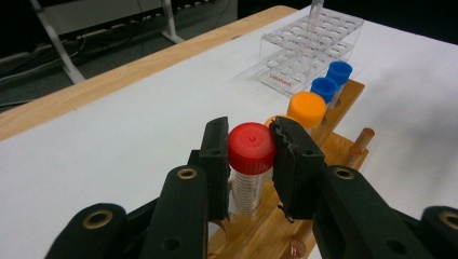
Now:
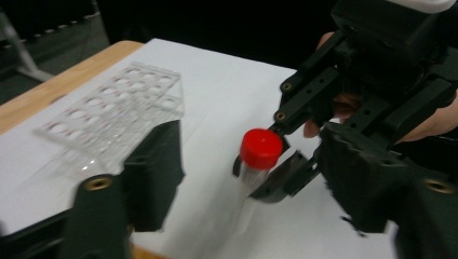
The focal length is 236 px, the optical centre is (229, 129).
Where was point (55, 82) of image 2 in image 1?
[231, 27]
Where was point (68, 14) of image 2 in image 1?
out of view
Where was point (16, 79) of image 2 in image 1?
[160, 39]
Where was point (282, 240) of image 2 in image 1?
[451, 164]
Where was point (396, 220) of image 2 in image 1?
on the gripper
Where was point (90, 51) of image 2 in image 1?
[215, 26]
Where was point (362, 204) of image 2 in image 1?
on the gripper
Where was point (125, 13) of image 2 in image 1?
out of view
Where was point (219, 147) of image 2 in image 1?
[382, 90]
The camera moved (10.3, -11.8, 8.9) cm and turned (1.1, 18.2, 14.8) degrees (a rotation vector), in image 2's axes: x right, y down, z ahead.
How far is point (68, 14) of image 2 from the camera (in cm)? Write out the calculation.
In image 1: out of view, so can't triangulate
Estimated depth ≈ 201.1 cm
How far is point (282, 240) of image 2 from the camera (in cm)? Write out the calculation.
In image 1: (451, 164)
Lens distortion: small
Corrected for the turn = (451, 164) rotated by (-1.1, -18.2, -14.8) degrees = (342, 123)
Disparity in y = 123 − 240 = -117 px
Pixels from centre = 123 − 129 = -6 px
Depth = (focal length × move down − pixels from centre × move ahead) ÷ disparity = (236 × (-11.8) − (-6) × 8.9) ÷ (-117) = (-2784.8 − (-53.4)) ÷ (-117) = -2731.4 ÷ (-117) = 23.3 cm
